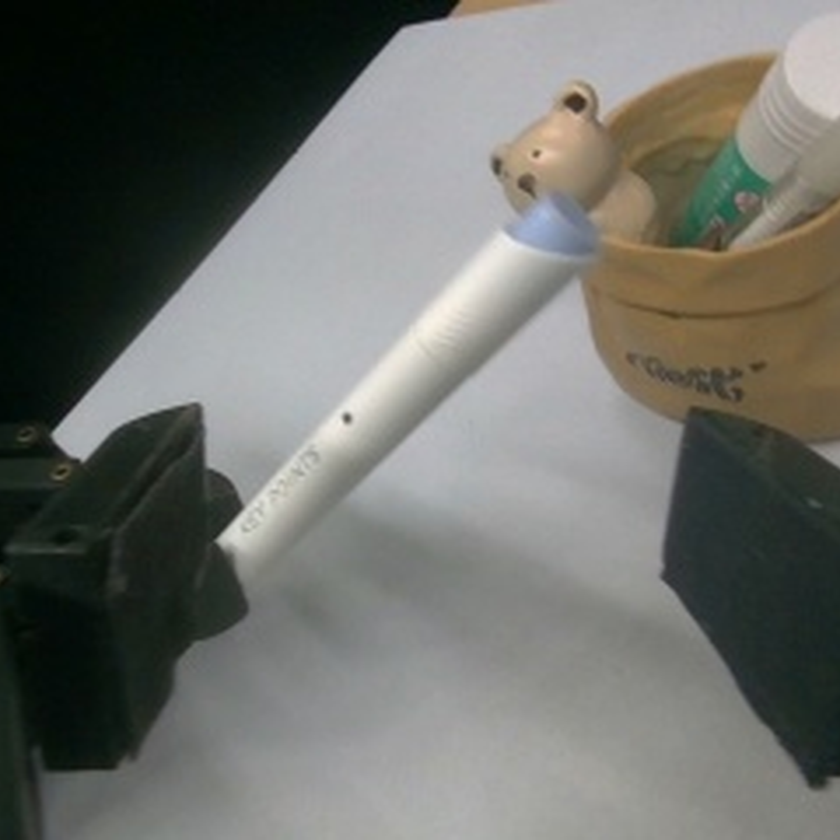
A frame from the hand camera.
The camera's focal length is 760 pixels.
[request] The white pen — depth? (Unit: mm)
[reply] Its depth is about 114 mm.
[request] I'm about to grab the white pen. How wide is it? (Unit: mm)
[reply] I'd estimate 11 mm.
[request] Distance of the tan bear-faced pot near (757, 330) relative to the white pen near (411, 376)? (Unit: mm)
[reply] About 102 mm.
